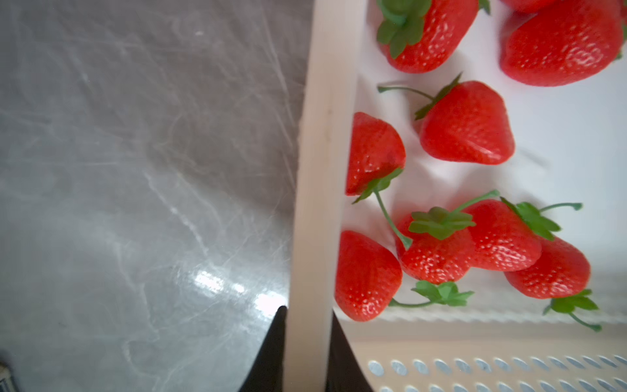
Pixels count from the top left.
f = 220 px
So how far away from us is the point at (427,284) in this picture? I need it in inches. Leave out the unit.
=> 5.2
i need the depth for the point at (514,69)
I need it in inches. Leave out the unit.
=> 4.8
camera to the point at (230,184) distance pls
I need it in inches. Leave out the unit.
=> 5.2
